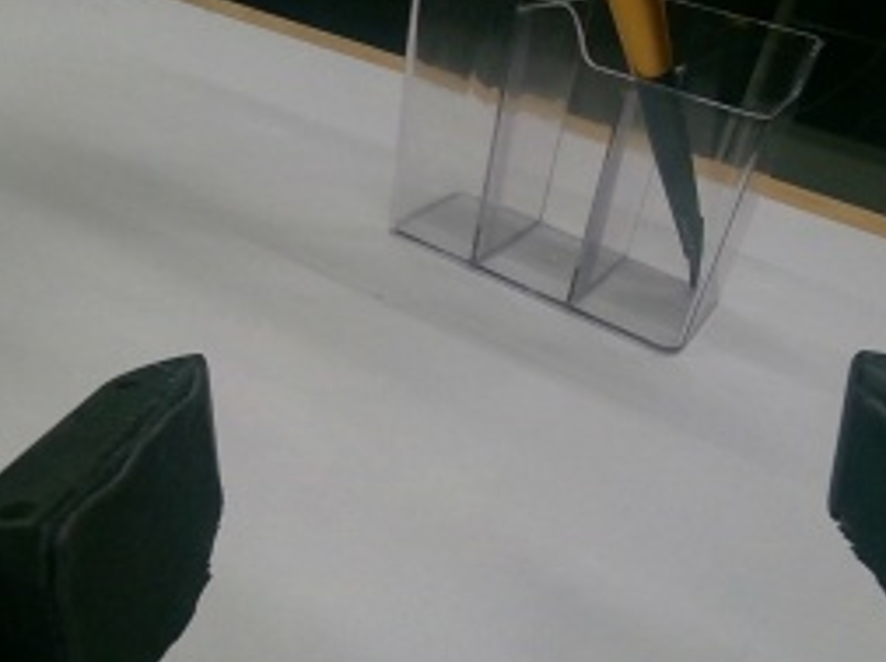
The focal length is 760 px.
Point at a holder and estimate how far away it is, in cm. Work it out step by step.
Pixel: (527, 194)
Opposite edges: (407, 57), (747, 197)
Span in the image = sqrt((747 - 407)**2 + (197 - 57)**2) = 368 px
True span ~ 12.6 cm
Distance = focal length * true span / span in the image = 760 * 12.6 / 368 = 26.0 cm
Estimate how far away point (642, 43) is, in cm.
22.2
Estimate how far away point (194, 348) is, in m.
0.232
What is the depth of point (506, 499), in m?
0.201
